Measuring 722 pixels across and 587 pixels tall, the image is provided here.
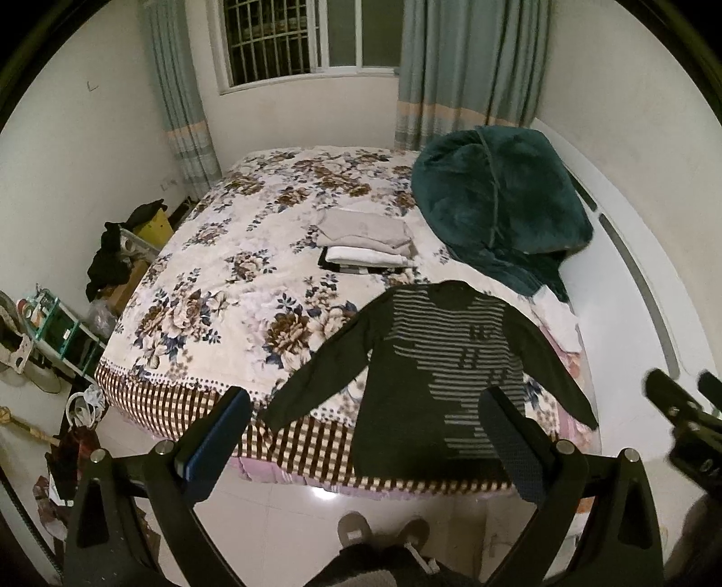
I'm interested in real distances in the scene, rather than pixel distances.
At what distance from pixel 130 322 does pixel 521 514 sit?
1617 millimetres

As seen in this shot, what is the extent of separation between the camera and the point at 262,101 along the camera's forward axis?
1.485 metres

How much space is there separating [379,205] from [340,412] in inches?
34.67

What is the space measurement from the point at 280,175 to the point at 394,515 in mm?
1711

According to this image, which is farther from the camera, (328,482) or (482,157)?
(482,157)

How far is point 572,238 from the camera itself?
832mm

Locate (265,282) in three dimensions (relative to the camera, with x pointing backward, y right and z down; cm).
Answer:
(-92.1, -34.3, -8.1)

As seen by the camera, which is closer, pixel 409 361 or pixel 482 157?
pixel 409 361

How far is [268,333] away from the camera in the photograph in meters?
0.810

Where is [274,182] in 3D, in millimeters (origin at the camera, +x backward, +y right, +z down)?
(-1315, -478, -652)

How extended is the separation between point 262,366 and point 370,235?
52.6cm

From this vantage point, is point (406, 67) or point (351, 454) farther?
point (406, 67)

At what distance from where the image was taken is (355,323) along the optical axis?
0.829 m

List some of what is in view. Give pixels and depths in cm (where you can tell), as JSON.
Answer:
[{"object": "dark garment", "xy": [113, 258]}, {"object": "white headboard", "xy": [632, 271]}, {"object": "teal blanket", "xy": [497, 199], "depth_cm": 96.9}, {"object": "floral bed", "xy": [217, 307], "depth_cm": 85.8}]

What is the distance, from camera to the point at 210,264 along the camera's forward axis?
3.205ft

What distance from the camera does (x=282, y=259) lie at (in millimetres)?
984

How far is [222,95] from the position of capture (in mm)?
1418

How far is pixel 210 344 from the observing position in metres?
0.776
